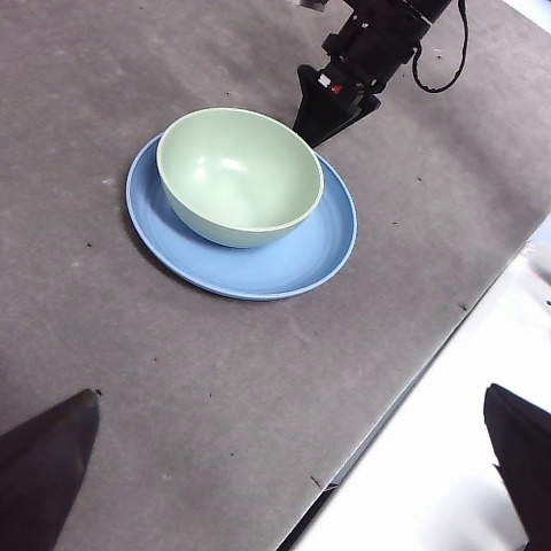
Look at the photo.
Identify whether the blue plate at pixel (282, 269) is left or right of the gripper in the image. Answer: left
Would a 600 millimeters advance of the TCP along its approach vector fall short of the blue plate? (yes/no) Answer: no
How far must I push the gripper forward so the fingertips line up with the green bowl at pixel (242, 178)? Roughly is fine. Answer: 384 millimeters
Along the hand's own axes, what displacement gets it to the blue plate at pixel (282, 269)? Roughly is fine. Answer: left 10 millimeters; down 80 millimeters; forward 316 millimeters
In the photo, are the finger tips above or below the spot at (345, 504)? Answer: above
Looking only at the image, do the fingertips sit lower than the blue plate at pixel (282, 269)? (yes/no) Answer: yes
